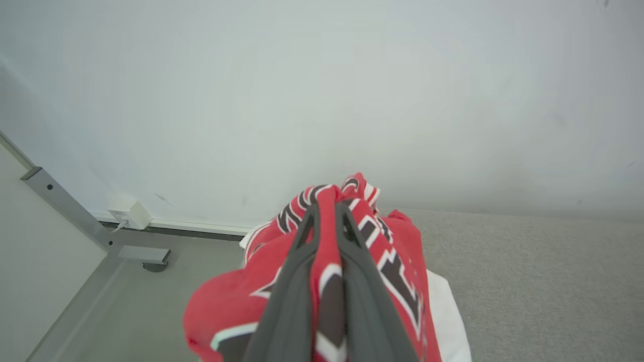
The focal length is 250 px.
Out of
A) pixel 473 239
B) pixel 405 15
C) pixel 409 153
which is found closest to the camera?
pixel 473 239

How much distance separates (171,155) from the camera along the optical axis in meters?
0.594

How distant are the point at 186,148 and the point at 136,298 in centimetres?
40.8

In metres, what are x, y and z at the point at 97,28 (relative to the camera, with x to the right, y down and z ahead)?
(-0.404, -0.296, 0.417)

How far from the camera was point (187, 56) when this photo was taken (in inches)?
16.75

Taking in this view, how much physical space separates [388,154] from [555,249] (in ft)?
0.942

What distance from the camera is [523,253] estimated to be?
0.920 feet

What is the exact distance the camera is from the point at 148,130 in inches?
21.79

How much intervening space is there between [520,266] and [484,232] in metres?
0.054

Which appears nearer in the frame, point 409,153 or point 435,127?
point 435,127

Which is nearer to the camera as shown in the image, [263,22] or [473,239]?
[473,239]

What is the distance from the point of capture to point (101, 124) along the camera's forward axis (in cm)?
56.9

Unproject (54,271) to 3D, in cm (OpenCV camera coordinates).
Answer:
(-65.4, 19.4, 56.5)

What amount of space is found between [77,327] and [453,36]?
97.6 centimetres

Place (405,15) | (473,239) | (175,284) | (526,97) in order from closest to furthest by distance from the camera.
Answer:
(473,239) → (405,15) → (526,97) → (175,284)

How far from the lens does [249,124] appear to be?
498mm

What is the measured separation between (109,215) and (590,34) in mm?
1192

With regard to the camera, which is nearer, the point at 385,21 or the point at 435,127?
the point at 385,21

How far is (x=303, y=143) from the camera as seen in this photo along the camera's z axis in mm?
504

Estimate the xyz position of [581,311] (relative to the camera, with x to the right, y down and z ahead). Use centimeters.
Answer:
(25.2, 11.6, 22.5)

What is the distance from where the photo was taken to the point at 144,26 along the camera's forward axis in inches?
15.89

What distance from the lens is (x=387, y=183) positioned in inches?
20.92

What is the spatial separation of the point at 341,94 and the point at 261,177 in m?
0.278
